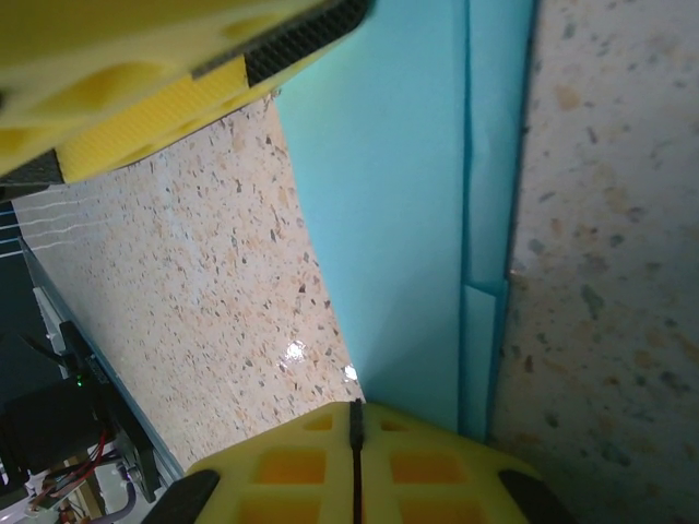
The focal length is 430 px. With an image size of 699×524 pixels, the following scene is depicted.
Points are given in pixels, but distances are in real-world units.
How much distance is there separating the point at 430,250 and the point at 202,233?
9.0cm

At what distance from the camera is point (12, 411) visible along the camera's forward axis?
12.67 inches

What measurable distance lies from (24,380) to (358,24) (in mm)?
760

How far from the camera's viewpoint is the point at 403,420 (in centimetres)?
8.0

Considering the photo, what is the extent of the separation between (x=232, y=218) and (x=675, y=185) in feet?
0.33

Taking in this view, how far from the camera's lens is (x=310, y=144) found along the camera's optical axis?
0.08 m

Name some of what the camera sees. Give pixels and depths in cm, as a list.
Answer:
- flat paper [382, 218]: 7.6 cm

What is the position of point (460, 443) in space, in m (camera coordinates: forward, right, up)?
(0.071, 0.018, -0.030)

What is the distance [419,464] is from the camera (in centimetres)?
7.1

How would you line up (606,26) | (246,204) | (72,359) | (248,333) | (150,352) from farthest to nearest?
(72,359), (150,352), (248,333), (246,204), (606,26)

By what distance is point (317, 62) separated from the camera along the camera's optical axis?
75mm

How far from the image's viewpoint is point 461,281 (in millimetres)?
68

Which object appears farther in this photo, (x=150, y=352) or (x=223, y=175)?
(x=150, y=352)

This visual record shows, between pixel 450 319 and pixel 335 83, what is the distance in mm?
45

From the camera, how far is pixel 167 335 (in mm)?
197

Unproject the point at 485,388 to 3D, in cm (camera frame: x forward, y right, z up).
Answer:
(7.0, 2.2, -2.0)

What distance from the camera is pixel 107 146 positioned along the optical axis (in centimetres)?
7.1

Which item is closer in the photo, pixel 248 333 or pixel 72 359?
pixel 248 333
